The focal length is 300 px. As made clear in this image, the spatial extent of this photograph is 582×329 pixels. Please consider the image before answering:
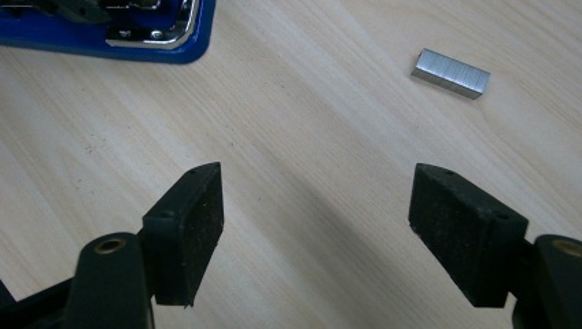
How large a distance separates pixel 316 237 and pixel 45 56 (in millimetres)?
190

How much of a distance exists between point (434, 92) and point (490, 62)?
3.5 centimetres

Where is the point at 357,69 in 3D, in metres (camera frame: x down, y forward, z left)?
(-0.052, 0.163, -0.037)

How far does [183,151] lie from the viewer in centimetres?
16.1

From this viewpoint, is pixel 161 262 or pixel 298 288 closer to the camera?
pixel 161 262

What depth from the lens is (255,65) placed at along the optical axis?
0.548ft

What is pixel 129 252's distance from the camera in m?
0.06

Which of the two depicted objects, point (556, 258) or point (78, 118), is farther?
point (78, 118)

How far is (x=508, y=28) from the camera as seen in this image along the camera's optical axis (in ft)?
0.53

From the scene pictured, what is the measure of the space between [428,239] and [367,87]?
0.10 meters

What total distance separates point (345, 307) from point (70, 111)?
18.3 cm

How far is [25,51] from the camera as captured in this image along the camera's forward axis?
178mm

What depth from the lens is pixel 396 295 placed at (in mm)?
143

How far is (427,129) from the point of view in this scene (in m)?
0.15

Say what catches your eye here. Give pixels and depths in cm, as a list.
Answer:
- staple strip [452, 73]: 15.2 cm

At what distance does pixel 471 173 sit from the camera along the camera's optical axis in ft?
0.49

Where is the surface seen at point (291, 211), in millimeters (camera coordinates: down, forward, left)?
(24, 152, -1)
